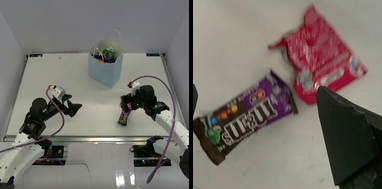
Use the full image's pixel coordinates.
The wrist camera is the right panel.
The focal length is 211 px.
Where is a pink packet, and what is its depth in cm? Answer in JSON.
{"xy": [324, 59], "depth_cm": 24.5}
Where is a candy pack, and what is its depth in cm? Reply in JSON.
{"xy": [246, 121], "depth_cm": 24.2}
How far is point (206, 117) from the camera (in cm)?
25.7
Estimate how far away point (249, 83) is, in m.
0.27
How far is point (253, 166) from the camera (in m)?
0.27
